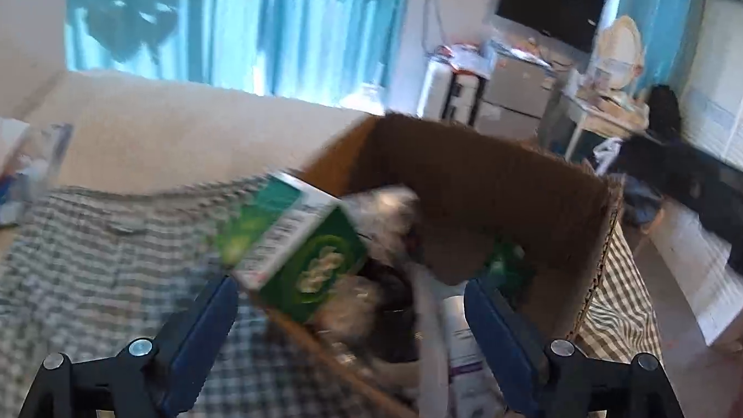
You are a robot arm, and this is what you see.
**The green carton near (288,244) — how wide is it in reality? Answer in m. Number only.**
0.095

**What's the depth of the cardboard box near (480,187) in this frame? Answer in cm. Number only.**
33.6

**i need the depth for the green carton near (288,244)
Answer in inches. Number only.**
9.2

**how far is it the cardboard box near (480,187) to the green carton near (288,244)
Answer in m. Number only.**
0.211

